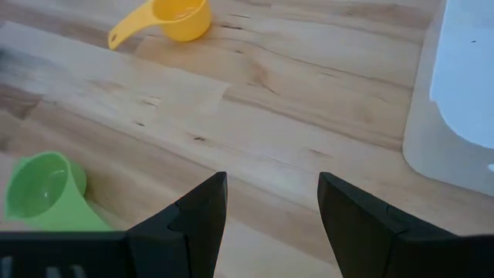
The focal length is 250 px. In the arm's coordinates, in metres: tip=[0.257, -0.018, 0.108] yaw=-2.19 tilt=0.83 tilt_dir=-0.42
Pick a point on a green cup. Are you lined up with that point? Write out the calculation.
Green cup: at (42, 189)
Where the gripper would land if lowered straight down: (291, 222)
Offset right in the image ≈ -0.254 m
Offset up in the image ≈ 0.035 m
Image right, in the arm's axes = (cos(yaw), sin(yaw)) = (cos(-2.19), sin(-2.19)) = (-0.580, -0.814)
Image up, in the arm's axes = (-sin(yaw), cos(yaw)) = (0.814, -0.580)
Move = offset right × image right + offset up × image up = -0.254 × (-0.580, -0.814) + 0.035 × (0.814, -0.580) = (0.176, 0.186) m
Target = tip + move = (0.257, -0.018) + (0.176, 0.186) = (0.433, 0.168) m
Length of the move = √(0.176² + 0.186²) = 0.256 m
Lined up (within 0.02 m)? 0.256 ≥ 0.02, so no
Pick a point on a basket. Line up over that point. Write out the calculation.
Basket: at (463, 101)
Where the gripper would land if lowered straight down: (291, 222)
Offset right in the image ≈ 0.166 m
Offset up in the image ≈ 0.105 m
Image right, in the arm's axes = (cos(yaw), sin(yaw)) = (cos(-2.19), sin(-2.19)) = (-0.580, -0.814)
Image up, in the arm's axes = (-sin(yaw), cos(yaw)) = (0.814, -0.580)
Move = offset right × image right + offset up × image up = 0.166 × (-0.580, -0.814) + 0.105 × (0.814, -0.580) = (-0.011, -0.196) m
Target = tip + move = (0.257, -0.018) + (-0.011, -0.196) = (0.246, -0.214) m
Length of the move = √((-0.011)² + (-0.196)²) = 0.196 m
Lined up to begin with (within 0.02 m)? 0.196 ≥ 0.02, so no
